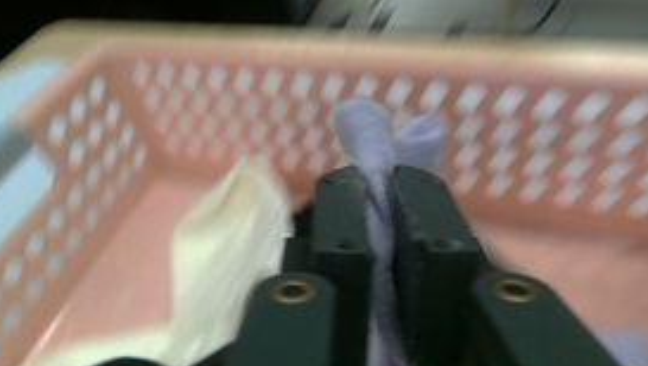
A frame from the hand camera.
depth of the spot at pixel <632, 345> - 19.4 centimeters
farther item, the spot at pixel <240, 8> vs the spot at pixel <437, 81> - The spot at pixel <240, 8>
the spot at pixel <547, 314> depth from viewpoint - 6.4 centimeters
closest between the spot at pixel <518, 148> and the spot at pixel <134, 8> - The spot at pixel <518, 148>
measured depth of the spot at pixel <454, 155> - 23.0 centimeters
